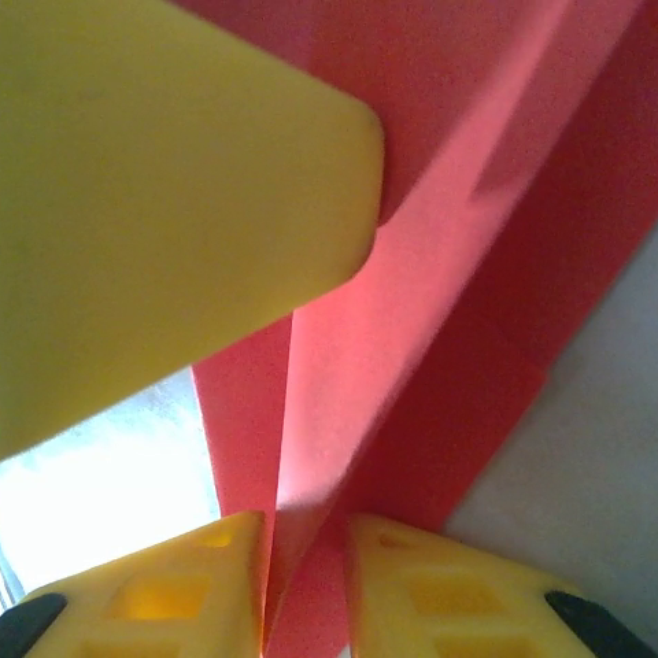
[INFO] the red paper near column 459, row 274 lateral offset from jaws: 17 millimeters to the right
